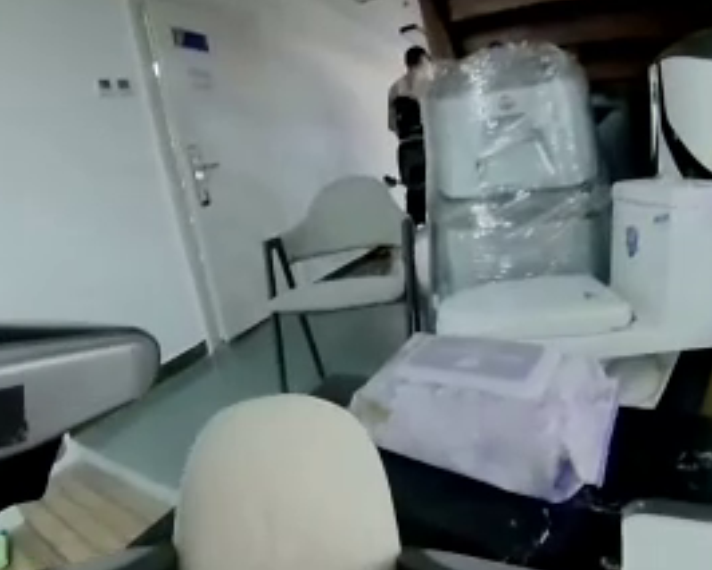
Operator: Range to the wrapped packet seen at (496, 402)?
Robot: 0.8 ft
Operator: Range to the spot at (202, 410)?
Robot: 5.3 ft
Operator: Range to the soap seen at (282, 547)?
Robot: 0.3 ft
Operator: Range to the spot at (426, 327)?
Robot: 4.9 ft
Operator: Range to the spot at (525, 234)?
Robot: 4.1 ft
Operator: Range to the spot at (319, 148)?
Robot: 10.5 ft
